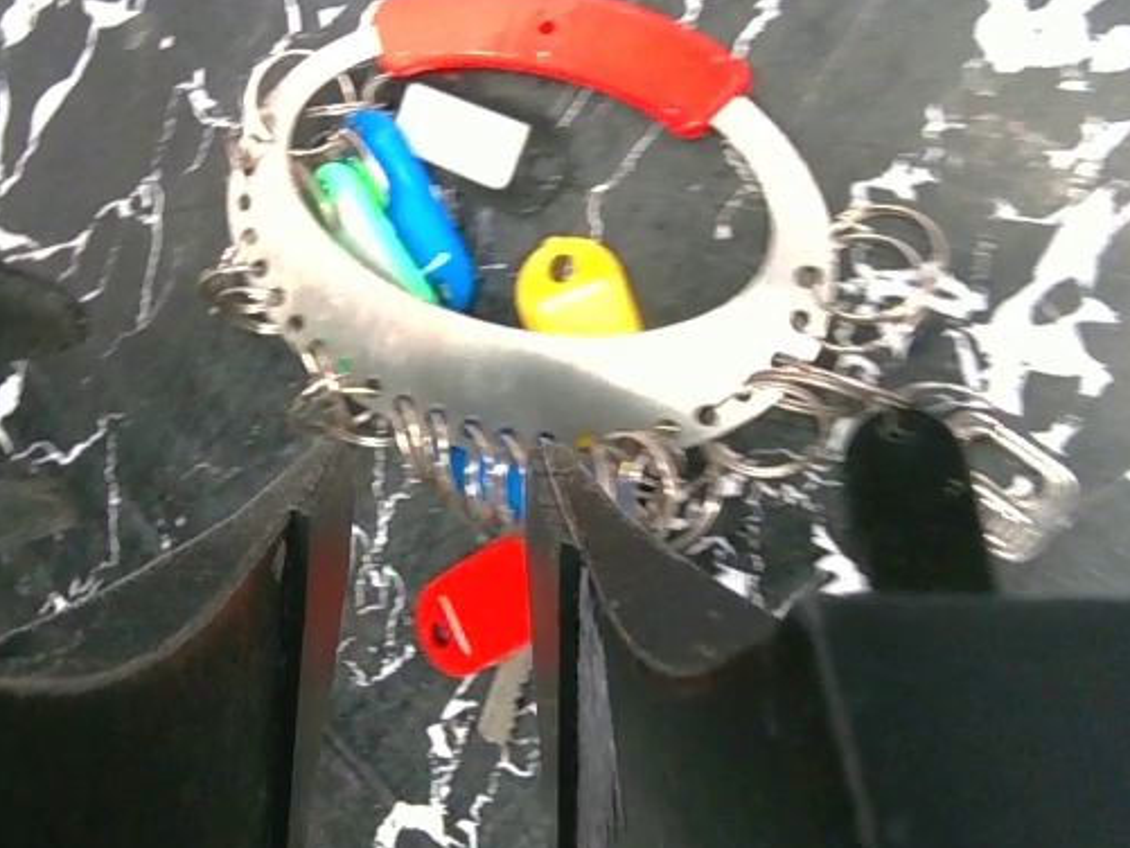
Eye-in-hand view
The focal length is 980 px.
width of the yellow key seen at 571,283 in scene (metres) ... 0.022
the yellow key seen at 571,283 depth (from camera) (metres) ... 0.197
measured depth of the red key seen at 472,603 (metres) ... 0.214
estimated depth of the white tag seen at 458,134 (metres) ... 0.210
